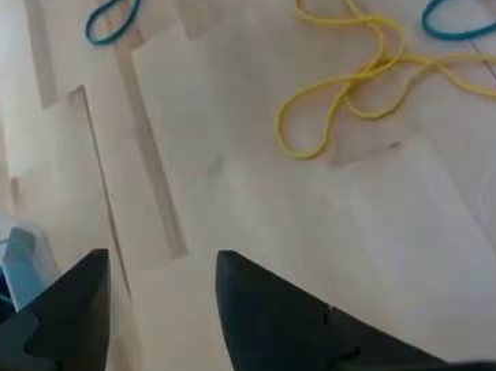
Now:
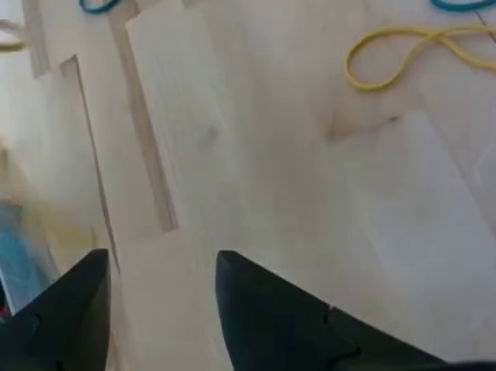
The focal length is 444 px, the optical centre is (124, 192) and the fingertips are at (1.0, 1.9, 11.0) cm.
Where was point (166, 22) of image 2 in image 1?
[170, 52]
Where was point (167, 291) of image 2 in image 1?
[178, 316]
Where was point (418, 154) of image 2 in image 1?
[421, 180]
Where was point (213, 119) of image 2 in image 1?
[220, 146]
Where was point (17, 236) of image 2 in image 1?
[29, 264]
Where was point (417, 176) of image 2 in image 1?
[420, 201]
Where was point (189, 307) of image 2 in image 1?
[200, 331]
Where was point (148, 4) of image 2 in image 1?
[152, 34]
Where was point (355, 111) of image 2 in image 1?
[358, 138]
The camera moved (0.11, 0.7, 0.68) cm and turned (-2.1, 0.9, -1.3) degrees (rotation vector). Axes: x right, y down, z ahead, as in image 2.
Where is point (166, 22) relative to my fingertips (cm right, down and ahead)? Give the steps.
Match in image 1: (170, 52)
Lens distortion: small, but the parallax is too slight for a reliable depth
Estimated depth ≈ 29.2 cm
Right of the camera = (x − centre x) × depth ÷ focal length = (166 − 124) × 29.2 ÷ 444 = 2.8 cm
Down from the camera = (y − centre y) × depth ÷ focal length = (22 − 192) × 29.2 ÷ 444 = -11.2 cm
Offset = (right, down, depth) − fingertips = (2.8, -11.2, 29.2) − (1.0, 1.9, 11.0) = (1.8, -13.1, 18.2) cm
Would closing now pinch that exact spot? no
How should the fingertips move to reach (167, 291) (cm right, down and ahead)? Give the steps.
Match in image 1: (178, 316)
Lens distortion: small
With the camera's turn undone = (178, 316) rotated by (2.1, -0.9, 1.3) degrees = (168, 300)
Shift in y = 300 − 291 = 9 px, too small to triangulate
Estimated depth ≈ 24.6 cm
Right of the camera = (x − centre x) × depth ÷ focal length = (167 − 124) × 24.6 ÷ 444 = 2.4 cm
Down from the camera = (y − centre y) × depth ÷ focal length = (291 − 192) × 24.6 ÷ 444 = 5.5 cm
Offset = (right, down, depth) − fingertips = (2.4, 5.5, 24.6) − (1.0, 1.9, 11.0) = (1.4, 3.6, 13.6) cm
Would closing now pinch that exact spot? no
